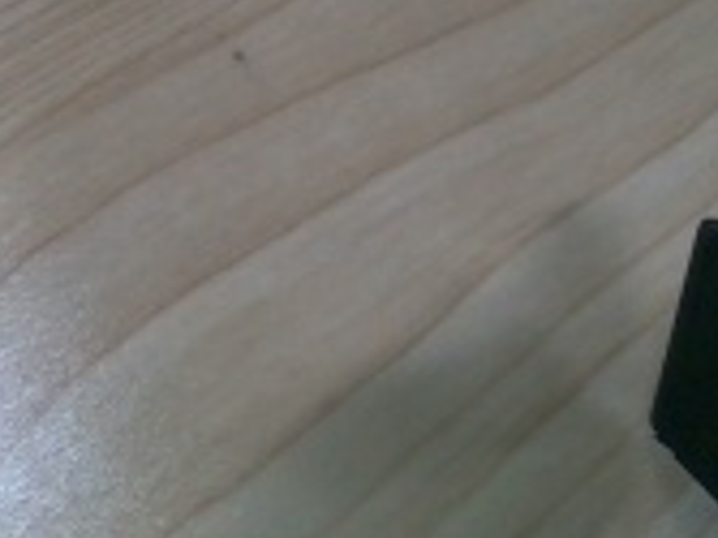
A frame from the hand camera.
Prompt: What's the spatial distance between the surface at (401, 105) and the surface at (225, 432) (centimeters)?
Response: 4.6

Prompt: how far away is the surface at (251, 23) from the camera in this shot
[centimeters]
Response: 11.7

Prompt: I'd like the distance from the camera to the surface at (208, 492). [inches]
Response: 3.7

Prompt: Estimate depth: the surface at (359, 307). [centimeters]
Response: 10.6

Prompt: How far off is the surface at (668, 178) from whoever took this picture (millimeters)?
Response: 123

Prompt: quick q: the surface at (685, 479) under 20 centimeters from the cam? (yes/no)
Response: yes

